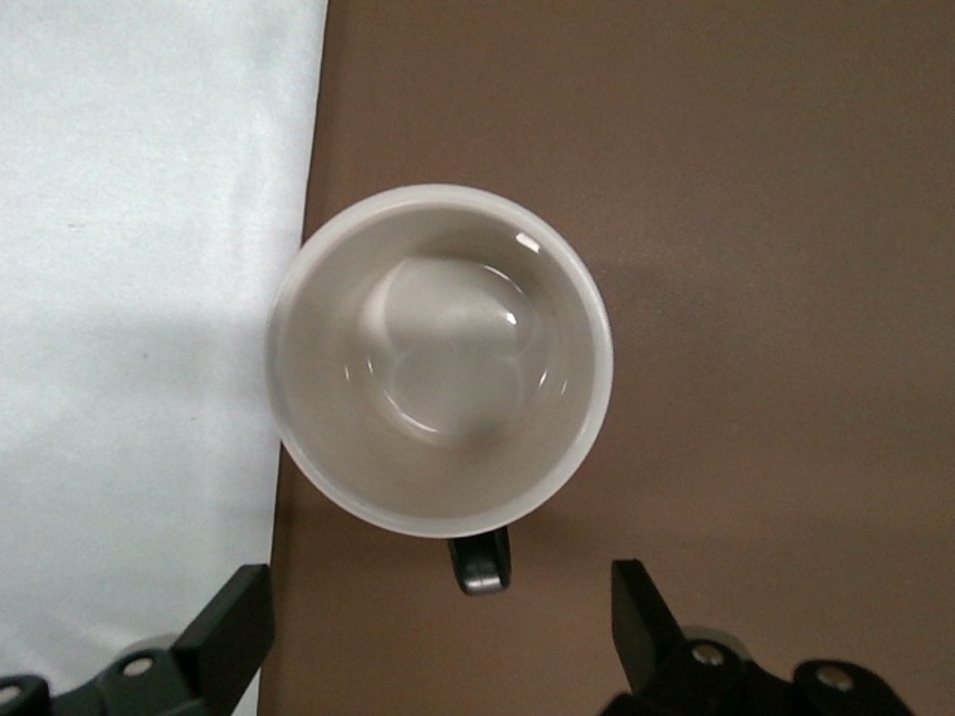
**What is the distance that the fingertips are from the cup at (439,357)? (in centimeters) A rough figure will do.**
about 10 centimeters

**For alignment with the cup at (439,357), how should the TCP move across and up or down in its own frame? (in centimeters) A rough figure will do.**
left by 1 centimeter and up by 5 centimeters

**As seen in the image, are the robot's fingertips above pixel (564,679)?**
yes

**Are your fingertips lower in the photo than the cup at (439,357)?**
yes

